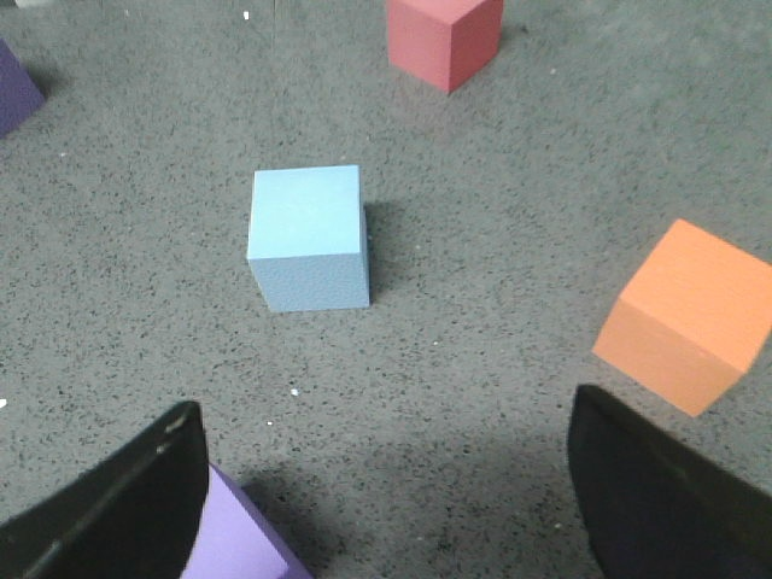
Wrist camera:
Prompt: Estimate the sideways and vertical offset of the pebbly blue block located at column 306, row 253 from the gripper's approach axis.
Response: Left 44mm and down 26mm.

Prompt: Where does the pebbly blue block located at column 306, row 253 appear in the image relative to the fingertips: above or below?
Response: Above.

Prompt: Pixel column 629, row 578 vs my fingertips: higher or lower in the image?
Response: Lower.

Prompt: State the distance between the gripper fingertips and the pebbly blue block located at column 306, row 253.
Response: Approx. 200mm.

